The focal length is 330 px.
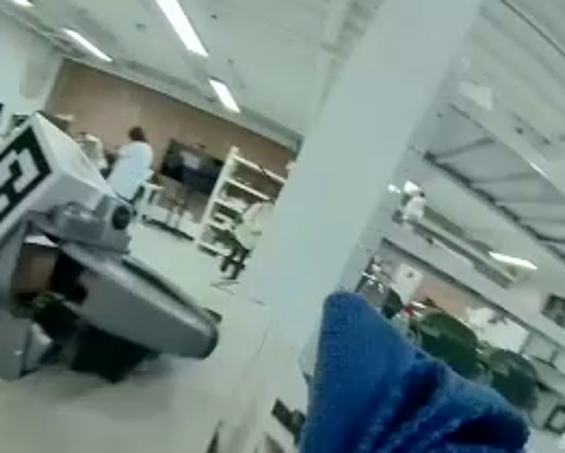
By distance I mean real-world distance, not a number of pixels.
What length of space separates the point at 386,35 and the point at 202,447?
0.877 m

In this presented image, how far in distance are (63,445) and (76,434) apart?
11 mm

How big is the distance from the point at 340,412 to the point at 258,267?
70.2 centimetres

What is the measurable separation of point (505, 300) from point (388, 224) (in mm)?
463

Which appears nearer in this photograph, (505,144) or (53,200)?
(53,200)

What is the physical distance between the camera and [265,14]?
285.1 cm

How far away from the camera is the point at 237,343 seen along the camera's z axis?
0.322 metres

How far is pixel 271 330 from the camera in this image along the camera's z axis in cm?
38.5

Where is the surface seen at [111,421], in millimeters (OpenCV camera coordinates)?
(-126, 128, 194)

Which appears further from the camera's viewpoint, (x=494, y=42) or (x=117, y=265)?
(x=494, y=42)

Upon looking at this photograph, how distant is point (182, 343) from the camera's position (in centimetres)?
17.8

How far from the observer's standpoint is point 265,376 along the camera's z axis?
303mm

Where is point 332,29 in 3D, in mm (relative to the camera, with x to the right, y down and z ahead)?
(314, -1453, 2318)

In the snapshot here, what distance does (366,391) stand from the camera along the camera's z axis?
80mm

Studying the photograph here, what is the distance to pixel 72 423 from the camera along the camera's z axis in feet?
0.601

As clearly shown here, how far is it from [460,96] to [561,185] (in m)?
0.438

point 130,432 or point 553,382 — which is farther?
point 553,382

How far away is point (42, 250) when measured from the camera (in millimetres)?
184

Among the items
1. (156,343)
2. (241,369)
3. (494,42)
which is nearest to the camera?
(156,343)

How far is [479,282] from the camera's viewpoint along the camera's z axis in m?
0.843

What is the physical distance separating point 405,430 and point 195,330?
13.9 centimetres

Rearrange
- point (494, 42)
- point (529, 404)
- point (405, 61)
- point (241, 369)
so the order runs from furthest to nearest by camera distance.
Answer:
point (494, 42) → point (529, 404) → point (405, 61) → point (241, 369)

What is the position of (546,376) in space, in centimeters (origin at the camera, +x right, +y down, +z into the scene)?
(114.1, 59.7, 102.2)
